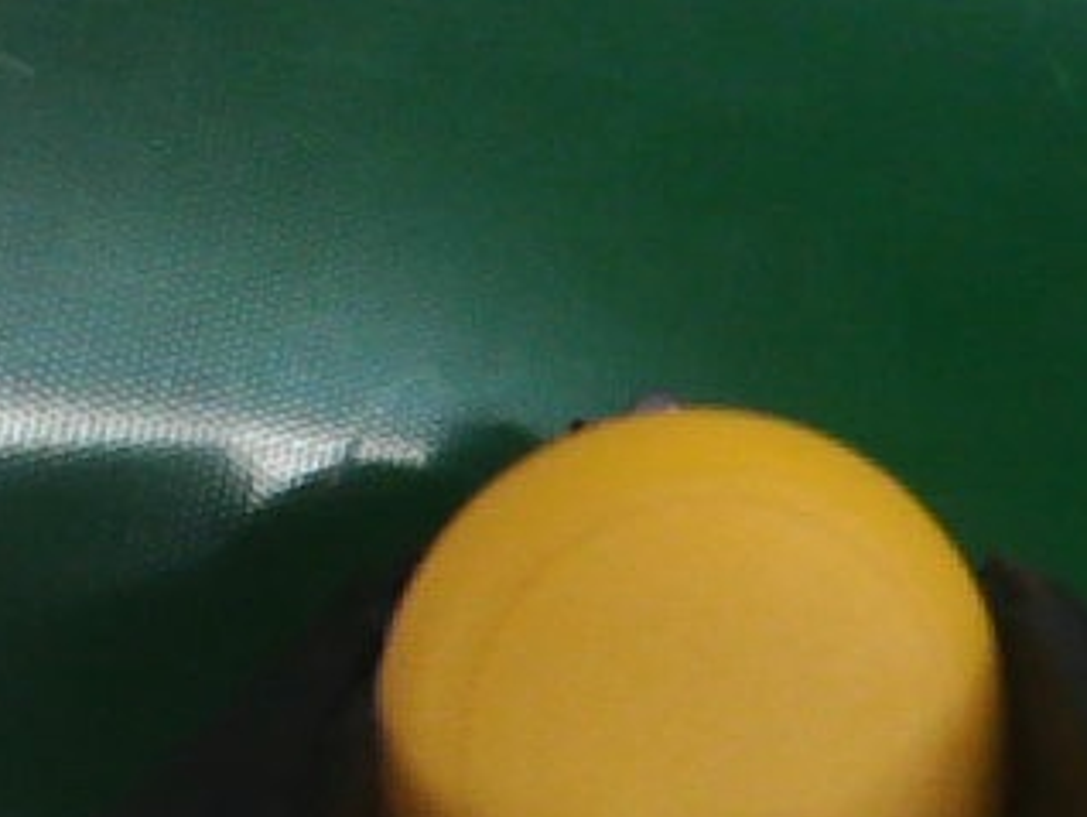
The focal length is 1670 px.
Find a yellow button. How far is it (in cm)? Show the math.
Position in the image: (695, 685)
Endpoints: (384, 752), (996, 752)
Size in pixels = 996 − 384 = 612 px
Real size ≈ 3.8 cm
Distance from the camera = focal length × real size ÷ size in pixels = 1670 × 3.8 ÷ 612 = 10.4 cm
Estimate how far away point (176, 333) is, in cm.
16.5
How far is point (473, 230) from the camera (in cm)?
17.6
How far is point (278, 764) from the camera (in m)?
0.090
